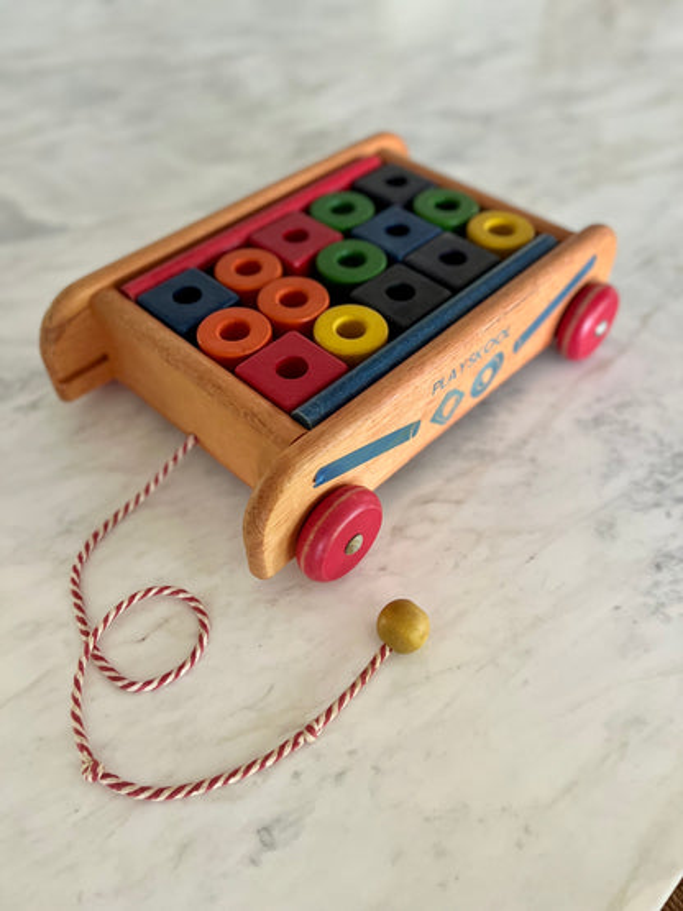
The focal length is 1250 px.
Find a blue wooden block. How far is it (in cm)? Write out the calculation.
Position in the image: (417, 334)
Edges: (299, 422), (552, 238)
Apparent size = sqrt((552 - 299)**2 + (422 - 238)**2) = 313 px
True size ~ 17.8 cm
Depth = focal length * true size / apparent size = 1250 * 17.8 / 313 = 71.1 cm
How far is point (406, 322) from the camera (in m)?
0.73
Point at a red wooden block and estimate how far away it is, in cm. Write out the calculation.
Position in the image: (247, 227)
Edges: (125, 292), (378, 158)
Apparent size = sqrt((378 - 125)**2 + (292 - 158)**2) = 286 px
True size ~ 18.2 cm
Depth = focal length * true size / apparent size = 1250 * 18.2 / 286 = 79.5 cm
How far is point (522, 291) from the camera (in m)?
0.74
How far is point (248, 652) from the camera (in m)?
0.69
